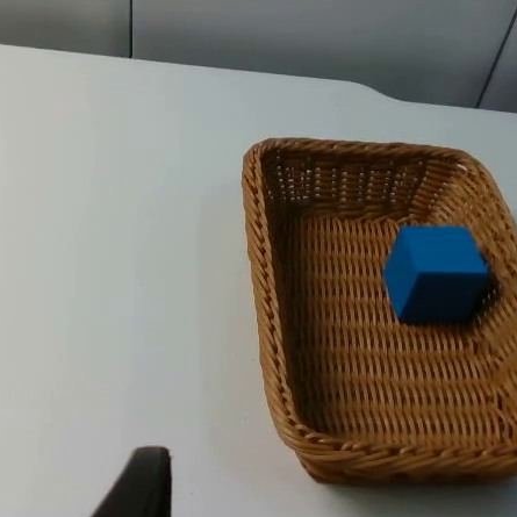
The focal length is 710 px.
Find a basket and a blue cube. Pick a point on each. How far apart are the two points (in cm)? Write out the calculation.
Basket: at (379, 400), depth ≈ 48.2 cm
Blue cube: at (436, 273), depth ≈ 49.3 cm
Gap across the image ≈ 9.5 cm
Depth gap = 49.3 − 48.2 = 1.1 cm
Straight-line distance = √(gap across the image² + depth gap²) = √(9.5² + 1.1²) = 9.6 cm
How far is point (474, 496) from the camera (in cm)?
44.9
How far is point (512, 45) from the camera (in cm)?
77.6
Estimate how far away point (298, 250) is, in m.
0.577
